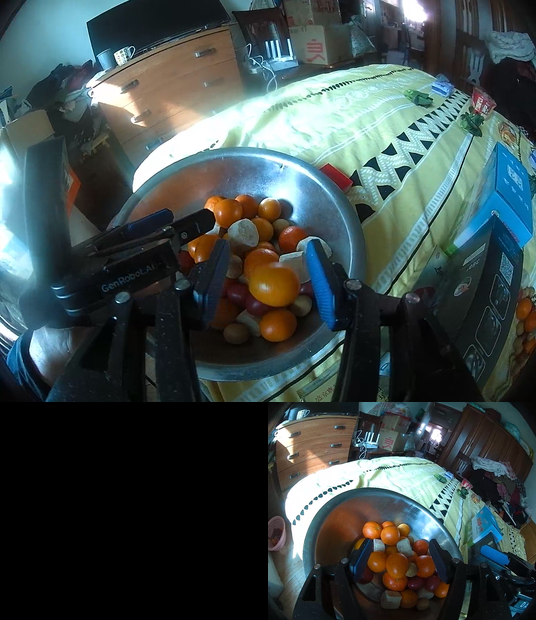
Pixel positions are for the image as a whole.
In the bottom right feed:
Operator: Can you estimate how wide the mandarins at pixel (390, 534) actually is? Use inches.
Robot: around 1.4 in
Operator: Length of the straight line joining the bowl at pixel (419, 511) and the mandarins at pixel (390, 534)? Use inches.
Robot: around 4.3 in
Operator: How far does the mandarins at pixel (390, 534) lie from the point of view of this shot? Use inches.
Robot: around 6.9 in
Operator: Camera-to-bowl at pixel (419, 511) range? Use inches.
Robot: around 10.1 in
